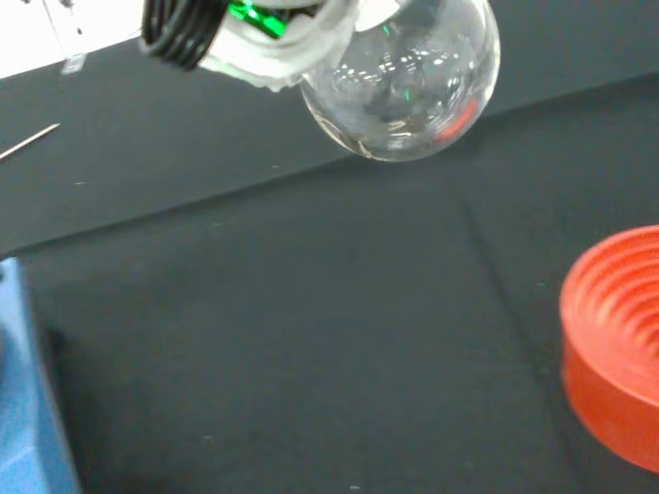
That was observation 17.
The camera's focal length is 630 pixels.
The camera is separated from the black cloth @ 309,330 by 360mm.
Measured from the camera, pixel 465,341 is 330mm away.
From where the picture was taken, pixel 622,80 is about 452mm away.
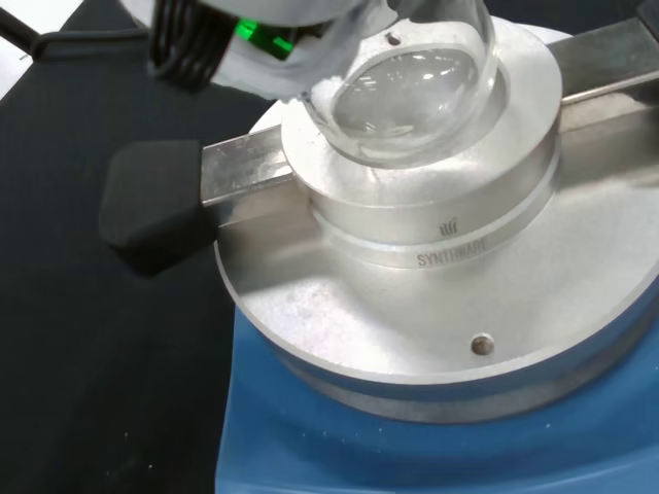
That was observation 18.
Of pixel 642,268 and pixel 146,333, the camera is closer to pixel 642,268.
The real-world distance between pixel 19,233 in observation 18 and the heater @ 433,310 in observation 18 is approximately 300mm.
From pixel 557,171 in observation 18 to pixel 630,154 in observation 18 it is 21mm.
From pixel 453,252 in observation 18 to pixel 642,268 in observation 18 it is 45mm.
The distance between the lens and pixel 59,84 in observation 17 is 681mm.
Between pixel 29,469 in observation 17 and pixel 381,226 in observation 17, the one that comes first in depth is pixel 29,469 in observation 17.
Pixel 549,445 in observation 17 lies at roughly 283mm from the camera.
